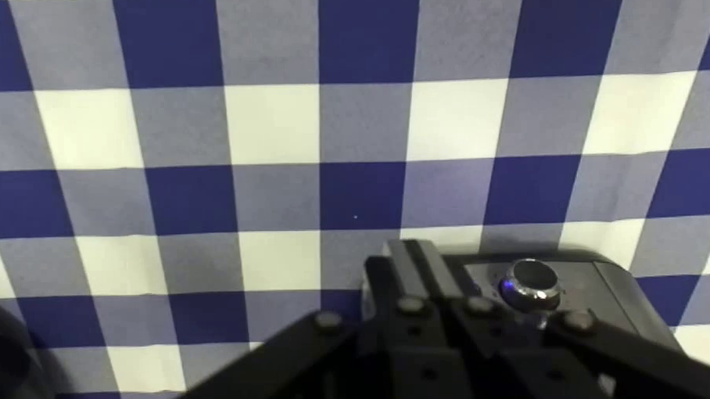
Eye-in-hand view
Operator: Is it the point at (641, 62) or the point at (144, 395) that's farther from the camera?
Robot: The point at (144, 395).
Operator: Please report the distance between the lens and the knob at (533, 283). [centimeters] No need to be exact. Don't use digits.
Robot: Twenty-seven centimetres.
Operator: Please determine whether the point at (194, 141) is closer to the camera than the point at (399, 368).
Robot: No.
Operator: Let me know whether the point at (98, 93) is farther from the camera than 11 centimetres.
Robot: Yes.
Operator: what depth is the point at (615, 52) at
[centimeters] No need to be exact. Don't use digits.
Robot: Twenty-eight centimetres.
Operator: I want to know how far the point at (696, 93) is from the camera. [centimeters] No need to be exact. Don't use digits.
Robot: Twenty-nine centimetres.
